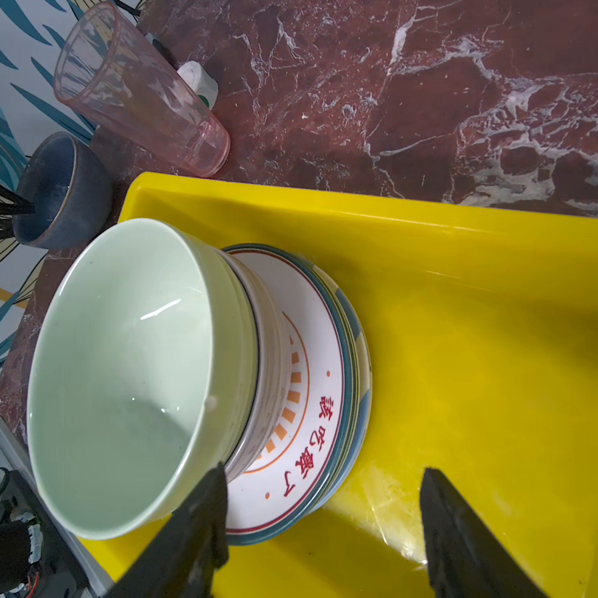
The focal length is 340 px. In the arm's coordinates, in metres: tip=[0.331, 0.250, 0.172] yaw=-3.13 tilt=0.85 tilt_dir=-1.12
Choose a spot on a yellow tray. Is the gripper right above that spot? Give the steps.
Yellow tray: at (589, 356)
Going straight down, the gripper lands at: (416, 431)
Error right in the picture ≈ 0.103 m
Error up in the picture ≈ 0.043 m
Picture right, in the arm's axes = (cos(yaw), sin(yaw)) = (cos(-3.13), sin(-3.13)) = (-1.000, -0.012)
Picture up, in the arm's axes = (-sin(yaw), cos(yaw)) = (0.012, -1.000)
Move = error right · picture right + error up · picture up = 0.103 · (-1.000, -0.012) + 0.043 · (0.012, -1.000) = (-0.102, -0.044) m
Target = tip + move = (0.331, 0.250) + (-0.102, -0.044) = (0.229, 0.206) m
Distance to move = √((-0.102)² + (-0.044)²) = 0.111 m
Lined up (within 0.02 m)? 0.111 ≥ 0.02, so no
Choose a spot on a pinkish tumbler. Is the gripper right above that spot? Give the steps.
Pinkish tumbler: at (117, 83)
Going straight down, the gripper lands at: (416, 431)
Error right in the picture ≈ -0.187 m
Error up in the picture ≈ 0.244 m
Picture right, in the arm's axes = (cos(yaw), sin(yaw)) = (cos(-3.13), sin(-3.13)) = (-1.000, -0.012)
Picture up, in the arm's axes = (-sin(yaw), cos(yaw)) = (0.012, -1.000)
Move = error right · picture right + error up · picture up = -0.187 · (-1.000, -0.012) + 0.244 · (0.012, -1.000) = (0.190, -0.242) m
Target = tip + move = (0.331, 0.250) + (0.190, -0.242) = (0.521, 0.008) m
Distance to move = √(0.190² + (-0.242)²) = 0.308 m
Lined up (within 0.02 m)? 0.308 ≥ 0.02, so no
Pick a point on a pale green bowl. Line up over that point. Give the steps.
Pale green bowl: at (144, 358)
Going straight down, the gripper lands at: (416, 431)
Error right in the picture ≈ -0.167 m
Error up in the picture ≈ 0.047 m
Picture right, in the arm's axes = (cos(yaw), sin(yaw)) = (cos(-3.13), sin(-3.13)) = (-1.000, -0.012)
Picture up, in the arm's axes = (-sin(yaw), cos(yaw)) = (0.012, -1.000)
Move = error right · picture right + error up · picture up = -0.167 · (-1.000, -0.012) + 0.047 · (0.012, -1.000) = (0.168, -0.045) m
Target = tip + move = (0.331, 0.250) + (0.168, -0.045) = (0.499, 0.205) m
Distance to move = √(0.168² + (-0.045)²) = 0.174 m
Already lined up (within 0.02 m)? 0.174 ≥ 0.02, so no
